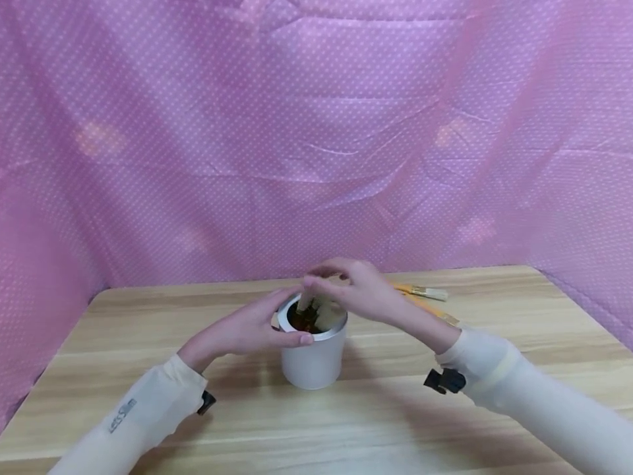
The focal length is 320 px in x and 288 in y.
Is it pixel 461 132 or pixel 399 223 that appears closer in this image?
pixel 461 132

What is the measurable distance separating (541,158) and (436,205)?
0.21 meters

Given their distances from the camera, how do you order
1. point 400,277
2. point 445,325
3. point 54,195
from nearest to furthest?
point 445,325, point 54,195, point 400,277

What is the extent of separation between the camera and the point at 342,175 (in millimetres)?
552

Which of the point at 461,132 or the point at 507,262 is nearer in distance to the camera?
the point at 461,132

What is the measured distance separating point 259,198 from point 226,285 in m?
0.27

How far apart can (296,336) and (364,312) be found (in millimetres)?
94

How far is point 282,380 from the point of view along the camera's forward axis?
0.52 m

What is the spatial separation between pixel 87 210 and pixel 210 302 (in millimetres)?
307

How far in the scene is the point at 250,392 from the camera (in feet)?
1.60

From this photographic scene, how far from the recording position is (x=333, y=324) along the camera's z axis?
43.3 cm

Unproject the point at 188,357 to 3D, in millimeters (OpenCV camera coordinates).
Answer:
(-151, 156, 366)

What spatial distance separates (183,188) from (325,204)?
0.26 m

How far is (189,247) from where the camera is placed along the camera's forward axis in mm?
648

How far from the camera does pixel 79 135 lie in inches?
18.82

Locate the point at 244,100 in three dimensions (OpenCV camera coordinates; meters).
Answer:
(-0.107, -0.226, 0.468)

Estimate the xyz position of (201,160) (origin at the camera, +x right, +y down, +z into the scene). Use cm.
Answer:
(-19.3, -14.3, 52.4)

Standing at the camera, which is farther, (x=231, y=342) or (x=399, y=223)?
(x=399, y=223)

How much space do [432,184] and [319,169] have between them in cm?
23.5

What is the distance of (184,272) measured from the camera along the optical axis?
68.7 cm

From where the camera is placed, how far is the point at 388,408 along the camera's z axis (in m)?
0.48

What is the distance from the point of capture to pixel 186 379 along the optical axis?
0.36 metres

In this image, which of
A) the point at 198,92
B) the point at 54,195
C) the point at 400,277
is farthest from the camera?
the point at 400,277
